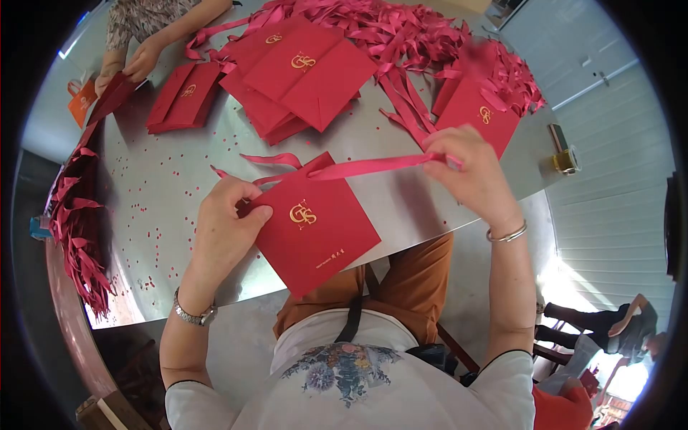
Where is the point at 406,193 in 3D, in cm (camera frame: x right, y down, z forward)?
(11.6, -6.4, 41.7)

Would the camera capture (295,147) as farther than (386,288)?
No

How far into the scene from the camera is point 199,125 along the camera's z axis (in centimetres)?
27.2

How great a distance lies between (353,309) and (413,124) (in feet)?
1.137

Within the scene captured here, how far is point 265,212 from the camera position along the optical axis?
247mm

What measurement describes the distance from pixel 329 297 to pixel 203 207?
12.18 inches

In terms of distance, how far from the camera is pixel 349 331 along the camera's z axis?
0.340 meters

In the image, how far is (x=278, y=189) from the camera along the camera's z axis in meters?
0.255

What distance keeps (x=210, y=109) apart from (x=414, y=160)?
0.339m

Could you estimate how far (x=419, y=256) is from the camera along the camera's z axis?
1.672 feet

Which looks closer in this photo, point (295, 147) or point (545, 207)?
point (295, 147)

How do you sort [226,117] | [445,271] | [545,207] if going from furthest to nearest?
[545,207], [445,271], [226,117]

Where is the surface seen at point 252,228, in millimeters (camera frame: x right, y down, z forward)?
(-104, 3, 223)

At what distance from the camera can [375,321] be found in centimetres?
38.5

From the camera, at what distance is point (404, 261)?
51.9 cm

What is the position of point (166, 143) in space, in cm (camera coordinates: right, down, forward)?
(-33.0, -15.0, 27.7)

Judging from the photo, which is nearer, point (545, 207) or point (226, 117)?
point (226, 117)

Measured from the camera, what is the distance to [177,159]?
0.276 meters

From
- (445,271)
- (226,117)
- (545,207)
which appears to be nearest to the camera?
(226,117)

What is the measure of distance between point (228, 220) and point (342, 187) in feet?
0.468

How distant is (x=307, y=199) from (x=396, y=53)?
0.320 meters

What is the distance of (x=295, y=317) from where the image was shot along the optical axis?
411 millimetres

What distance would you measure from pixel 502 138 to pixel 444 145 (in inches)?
9.07
